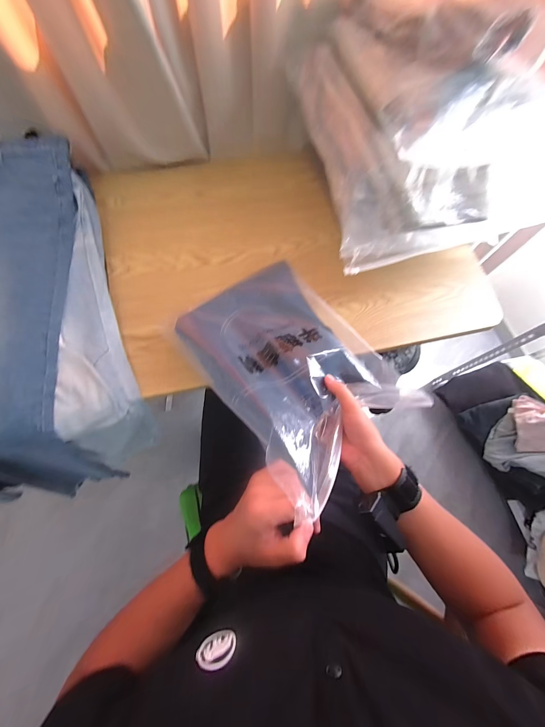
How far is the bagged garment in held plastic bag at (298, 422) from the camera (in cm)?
38.4
